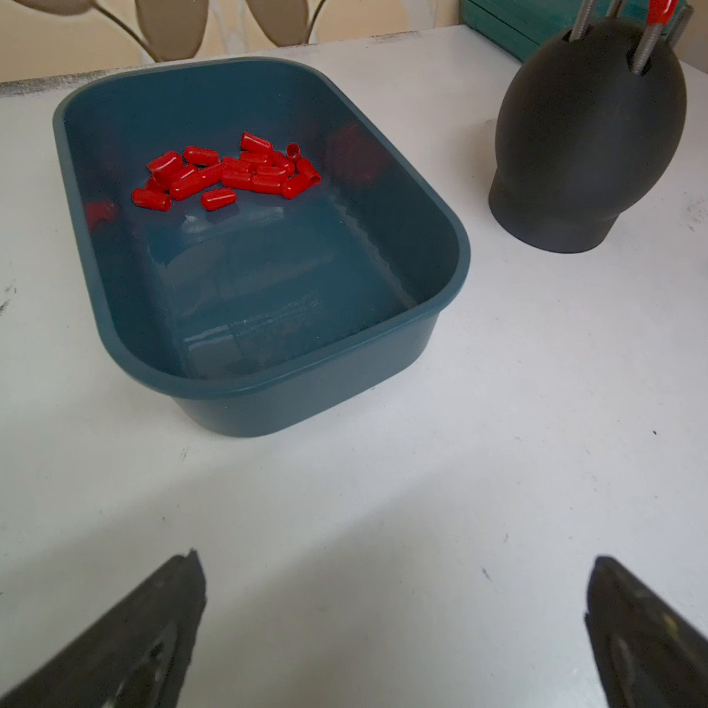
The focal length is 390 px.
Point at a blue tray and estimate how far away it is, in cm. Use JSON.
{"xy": [263, 305], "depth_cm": 24.2}
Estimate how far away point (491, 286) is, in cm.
27.2
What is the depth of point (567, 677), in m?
0.157
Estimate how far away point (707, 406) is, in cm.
23.4
